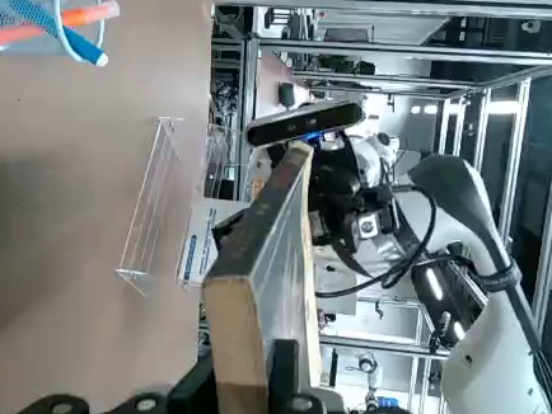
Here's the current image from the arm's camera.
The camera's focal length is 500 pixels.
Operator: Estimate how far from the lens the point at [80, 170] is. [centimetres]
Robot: The point at [80, 170] sits about 68.3 centimetres away.
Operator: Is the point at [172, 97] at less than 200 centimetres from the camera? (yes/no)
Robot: yes
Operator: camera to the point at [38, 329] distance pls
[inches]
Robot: Approximately 24.3 inches.
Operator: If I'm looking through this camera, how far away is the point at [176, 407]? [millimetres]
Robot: 107 millimetres.
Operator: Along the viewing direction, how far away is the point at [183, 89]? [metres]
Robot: 1.072 metres from the camera.
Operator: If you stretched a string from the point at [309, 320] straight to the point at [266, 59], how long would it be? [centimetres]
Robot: Close to 198.5 centimetres.
